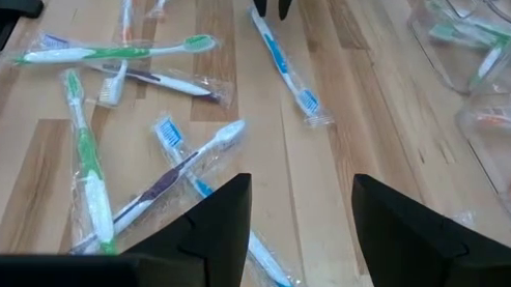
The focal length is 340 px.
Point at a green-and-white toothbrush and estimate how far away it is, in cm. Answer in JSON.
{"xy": [200, 44], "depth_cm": 38.0}
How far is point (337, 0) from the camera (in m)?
0.478
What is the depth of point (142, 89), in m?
0.330
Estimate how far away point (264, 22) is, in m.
0.413
